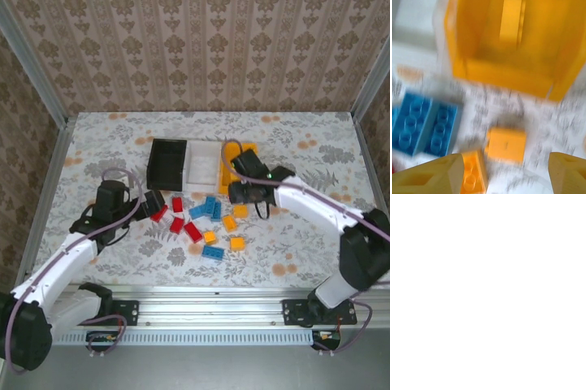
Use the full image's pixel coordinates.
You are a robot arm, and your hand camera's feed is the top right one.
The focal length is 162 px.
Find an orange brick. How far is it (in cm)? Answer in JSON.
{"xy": [506, 144], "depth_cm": 17.1}
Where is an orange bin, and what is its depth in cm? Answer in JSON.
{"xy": [503, 76], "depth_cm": 16.6}
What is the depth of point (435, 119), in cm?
18.3
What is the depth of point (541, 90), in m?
0.166
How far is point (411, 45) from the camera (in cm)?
21.3
